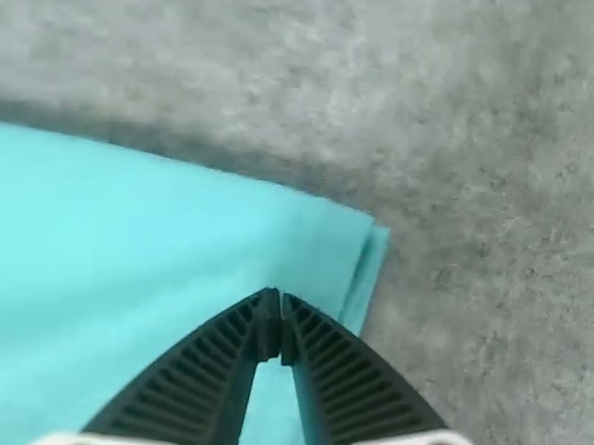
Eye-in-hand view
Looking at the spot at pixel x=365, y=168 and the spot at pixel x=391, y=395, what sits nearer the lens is the spot at pixel x=391, y=395.
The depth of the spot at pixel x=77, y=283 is 15 centimeters.
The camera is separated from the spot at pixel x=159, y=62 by 15 centimeters.
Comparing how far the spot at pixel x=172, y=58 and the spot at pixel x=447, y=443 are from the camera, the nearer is the spot at pixel x=447, y=443.
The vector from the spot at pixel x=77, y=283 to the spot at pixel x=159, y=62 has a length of 8 centimeters.
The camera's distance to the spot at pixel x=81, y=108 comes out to 15 centimeters.
